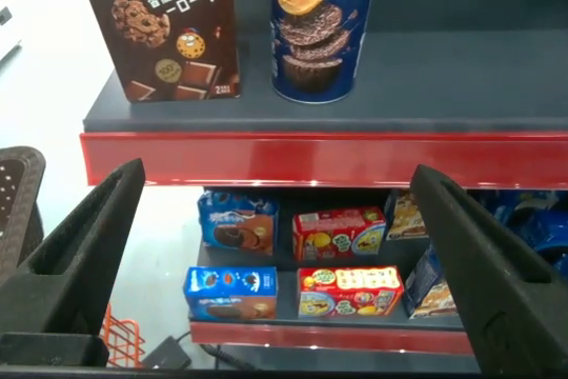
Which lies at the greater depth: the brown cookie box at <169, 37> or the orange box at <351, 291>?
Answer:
orange box
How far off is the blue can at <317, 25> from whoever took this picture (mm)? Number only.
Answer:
203
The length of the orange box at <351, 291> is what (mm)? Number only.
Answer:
139
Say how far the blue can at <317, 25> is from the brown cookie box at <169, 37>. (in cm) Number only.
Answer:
9.2
